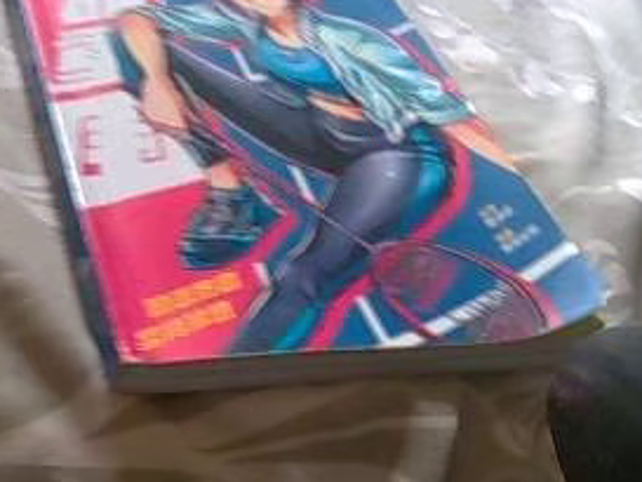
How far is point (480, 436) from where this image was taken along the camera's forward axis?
274mm

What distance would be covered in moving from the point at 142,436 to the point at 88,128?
0.097 meters

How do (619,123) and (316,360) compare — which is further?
(619,123)

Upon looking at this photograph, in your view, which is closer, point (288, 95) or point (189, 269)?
point (189, 269)

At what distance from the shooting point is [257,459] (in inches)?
9.44

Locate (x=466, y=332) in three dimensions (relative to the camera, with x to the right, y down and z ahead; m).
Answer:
(0.040, 0.026, 0.271)

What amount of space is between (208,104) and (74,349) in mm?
102

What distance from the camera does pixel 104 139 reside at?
27.5 centimetres

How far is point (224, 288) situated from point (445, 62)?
0.176m

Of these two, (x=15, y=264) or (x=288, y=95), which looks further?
(x=288, y=95)

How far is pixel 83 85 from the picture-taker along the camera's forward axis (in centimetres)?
28.8

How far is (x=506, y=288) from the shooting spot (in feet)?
0.944

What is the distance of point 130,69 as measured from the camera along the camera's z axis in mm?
301

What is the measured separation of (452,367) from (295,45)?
0.135 m

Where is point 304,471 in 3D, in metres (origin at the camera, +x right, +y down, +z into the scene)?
(-0.004, 0.060, 0.244)

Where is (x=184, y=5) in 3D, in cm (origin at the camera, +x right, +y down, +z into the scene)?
(-4.9, -8.2, 33.7)

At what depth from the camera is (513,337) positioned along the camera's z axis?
276 mm

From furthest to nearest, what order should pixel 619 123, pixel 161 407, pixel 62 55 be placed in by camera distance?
pixel 619 123
pixel 62 55
pixel 161 407

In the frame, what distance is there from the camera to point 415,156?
319mm

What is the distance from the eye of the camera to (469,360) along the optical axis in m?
0.273

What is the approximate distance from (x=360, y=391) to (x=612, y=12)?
290 mm

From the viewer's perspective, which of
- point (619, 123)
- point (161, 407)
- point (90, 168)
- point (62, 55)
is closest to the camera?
point (161, 407)
